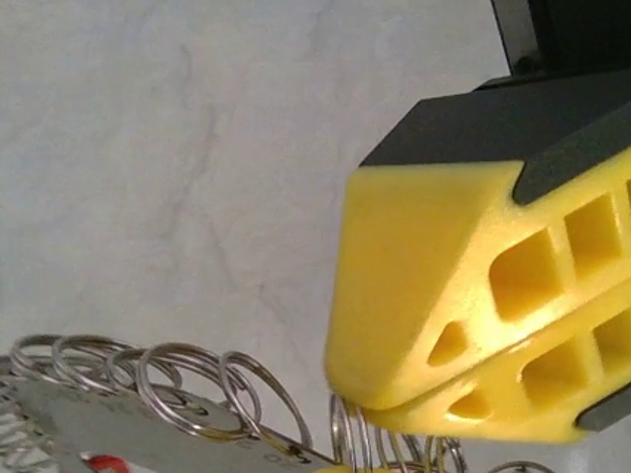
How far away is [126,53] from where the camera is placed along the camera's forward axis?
55.9cm

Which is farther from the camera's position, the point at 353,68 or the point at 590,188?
the point at 353,68

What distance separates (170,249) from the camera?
0.409 m

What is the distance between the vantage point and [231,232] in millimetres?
421

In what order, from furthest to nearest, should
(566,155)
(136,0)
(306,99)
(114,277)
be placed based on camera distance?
(136,0) → (306,99) → (114,277) → (566,155)

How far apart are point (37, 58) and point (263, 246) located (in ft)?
0.985

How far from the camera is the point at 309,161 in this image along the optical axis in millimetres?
475

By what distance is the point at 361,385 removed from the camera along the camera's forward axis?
8.2 cm

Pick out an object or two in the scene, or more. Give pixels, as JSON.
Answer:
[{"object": "flat metal blade", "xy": [182, 447]}]

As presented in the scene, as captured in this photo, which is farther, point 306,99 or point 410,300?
point 306,99

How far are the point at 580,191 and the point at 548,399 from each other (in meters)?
0.034

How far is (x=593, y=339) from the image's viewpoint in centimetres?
8.6

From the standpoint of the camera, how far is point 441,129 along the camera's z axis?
0.100 m

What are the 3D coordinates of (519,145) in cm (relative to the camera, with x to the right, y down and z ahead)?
(2.8, -1.2, 7.9)

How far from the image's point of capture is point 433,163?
0.287ft

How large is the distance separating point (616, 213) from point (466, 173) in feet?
0.074

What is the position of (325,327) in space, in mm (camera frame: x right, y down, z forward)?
(7, 59, 373)
